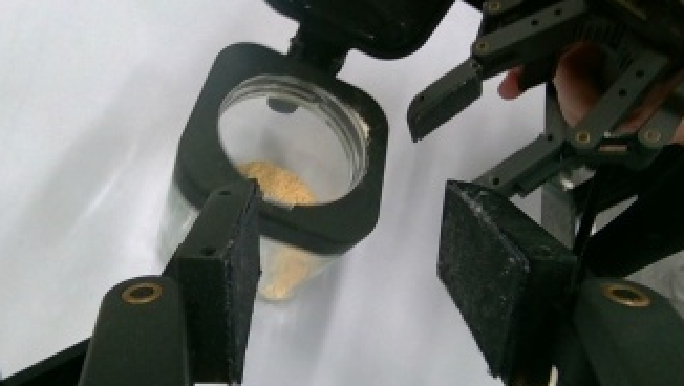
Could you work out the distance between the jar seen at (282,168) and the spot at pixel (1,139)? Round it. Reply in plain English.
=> ~0.14 metres
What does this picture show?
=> It shows a gripper's view of an open, clear container with a black rim and some tan grainy contents, with another dark gripper nearby.
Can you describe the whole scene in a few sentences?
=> A clear container with a black rim and an open black lid stands on a white surface, holding some tan, grainy material. Two dark gripper jaws reach in from the bottom of the view. At the upper right is another dark gripper-like mechanism, with part of a person's hand behind it.
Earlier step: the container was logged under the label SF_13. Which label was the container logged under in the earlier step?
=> The container was logged under the label SF_13.
